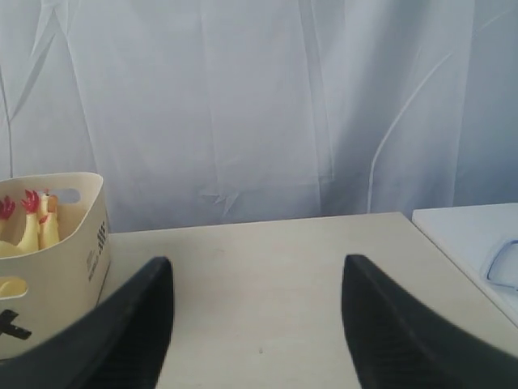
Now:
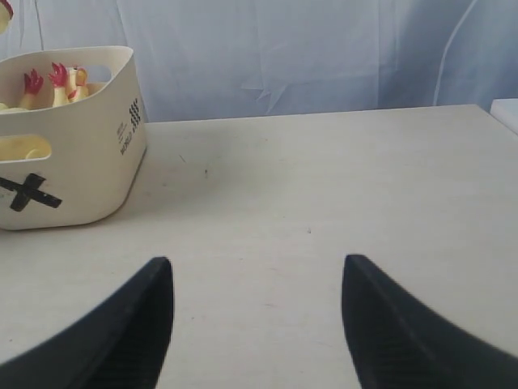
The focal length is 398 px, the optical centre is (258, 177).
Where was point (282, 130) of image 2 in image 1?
[237, 240]
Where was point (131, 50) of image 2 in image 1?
[101, 178]
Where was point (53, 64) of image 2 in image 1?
[26, 191]
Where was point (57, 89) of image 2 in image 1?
[29, 216]
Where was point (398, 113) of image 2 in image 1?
[336, 221]
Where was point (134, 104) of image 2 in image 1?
[102, 227]
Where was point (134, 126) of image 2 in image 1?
[101, 247]
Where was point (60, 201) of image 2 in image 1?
[29, 333]
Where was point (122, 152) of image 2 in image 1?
[90, 279]
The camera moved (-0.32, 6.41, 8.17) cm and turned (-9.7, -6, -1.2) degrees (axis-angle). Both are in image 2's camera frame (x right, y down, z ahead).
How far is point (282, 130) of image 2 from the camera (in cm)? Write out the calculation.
Same point in image 1: (237, 240)
Lens distortion: small
Without the rotation = (237, 240) rotated by (9.7, 6, 1.2) degrees = (278, 172)
Shift in y = 172 − 130 = 42 px
Pixels from centre = 172 − 177 = -5 px
Depth = (focal length × move down − pixels from centre × move ahead) / shift = (398 × 6.41 − (-5) × 8.17) / 42 = (2551.18 − (-40.85)) / 42 = 2592.03 / 42 = 61.7 cm
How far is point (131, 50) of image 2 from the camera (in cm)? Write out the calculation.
Same point in image 1: (101, 178)
Lens distortion: small
Without the rotation = (101, 178) rotated by (9.7, 6, 1.2) degrees = (146, 108)
Shift in y = 108 − 50 = 58 px
Pixels from centre = 108 − 177 = -69 px
Depth = (focal length × move down − pixels from centre × move ahead) / shift = (398 × 6.41 − (-69) × 8.17) / 58 = (2551.18 − (-563.73)) / 58 = 3114.91 / 58 = 53.7 cm
